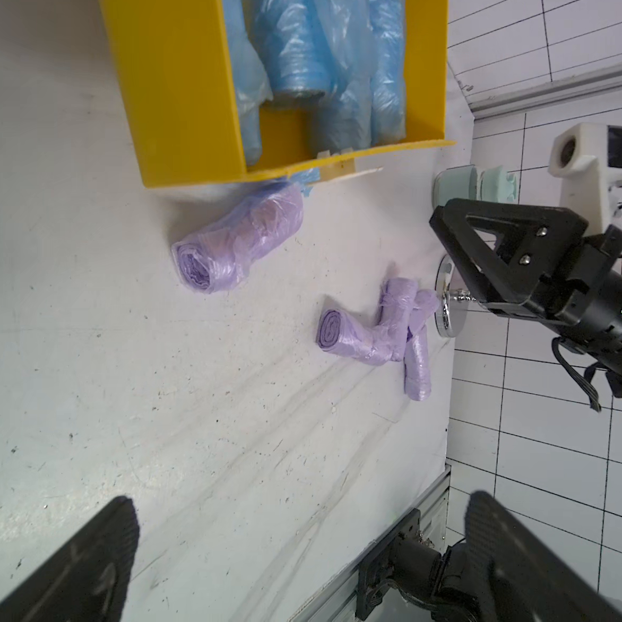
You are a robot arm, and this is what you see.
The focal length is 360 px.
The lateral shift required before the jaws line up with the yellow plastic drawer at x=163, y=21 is 0.037 metres left.
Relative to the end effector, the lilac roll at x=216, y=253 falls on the left.
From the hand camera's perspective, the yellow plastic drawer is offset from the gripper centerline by 0.109 metres up.
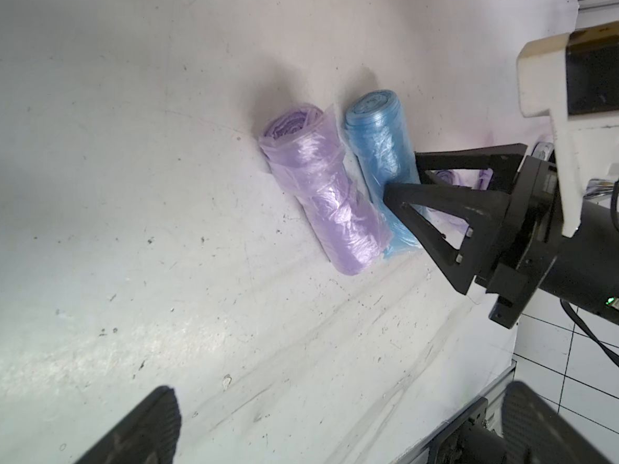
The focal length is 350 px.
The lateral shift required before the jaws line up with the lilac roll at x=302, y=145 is 0.013 metres left.
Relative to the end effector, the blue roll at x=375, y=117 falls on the right.
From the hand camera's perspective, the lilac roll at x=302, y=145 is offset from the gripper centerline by 0.032 metres up.
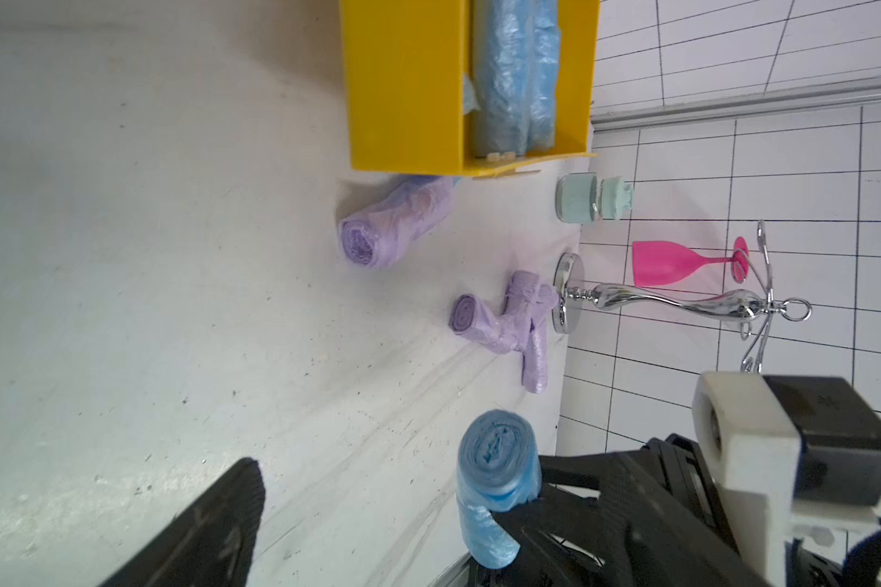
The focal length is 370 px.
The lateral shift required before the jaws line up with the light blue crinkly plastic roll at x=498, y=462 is 0.035 metres right.
